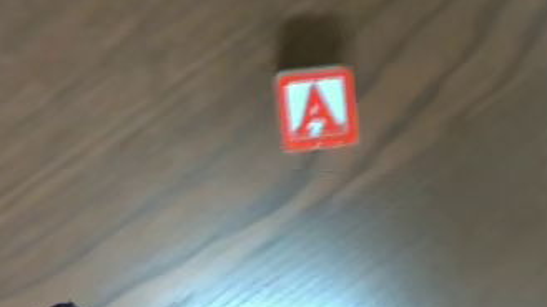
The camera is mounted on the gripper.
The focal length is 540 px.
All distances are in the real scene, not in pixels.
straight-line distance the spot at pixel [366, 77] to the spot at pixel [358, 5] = 3.1 centimetres
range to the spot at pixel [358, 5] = 23.0 centimetres
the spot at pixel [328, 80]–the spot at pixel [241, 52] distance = 4.8 centimetres
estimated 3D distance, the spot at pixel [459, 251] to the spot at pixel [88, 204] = 17.3 centimetres
